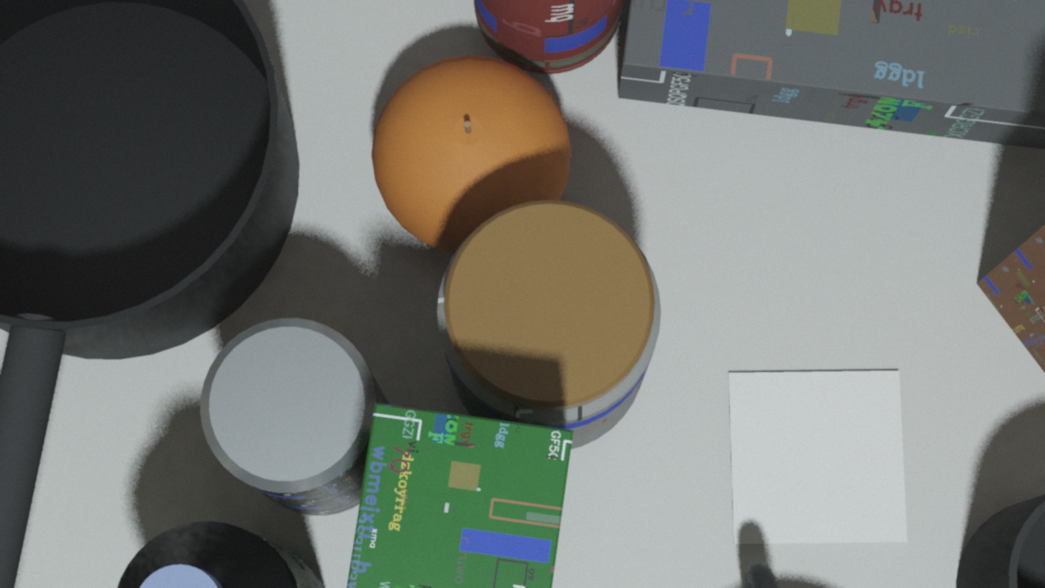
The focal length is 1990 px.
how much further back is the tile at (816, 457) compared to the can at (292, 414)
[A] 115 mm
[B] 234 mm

[A]

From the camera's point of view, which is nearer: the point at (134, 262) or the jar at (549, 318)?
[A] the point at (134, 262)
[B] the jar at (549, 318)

[B]

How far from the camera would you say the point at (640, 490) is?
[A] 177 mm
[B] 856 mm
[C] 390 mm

[B]

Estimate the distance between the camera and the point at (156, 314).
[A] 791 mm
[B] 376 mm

[A]

